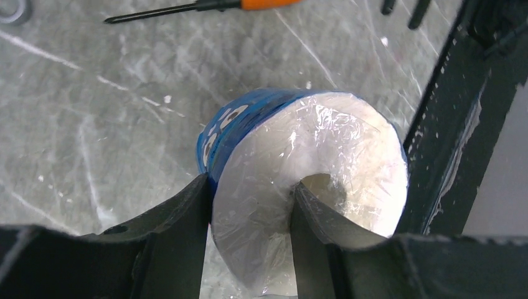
The screwdriver sideways from the fingers: how far?
A. 5.0 inches right
B. 5.0 inches left
B
How far ahead of the fingertips is the screwdriver, measured along the gripper's pointing direction?
A. 2.7 inches
B. 4.1 inches
C. 6.2 inches
C
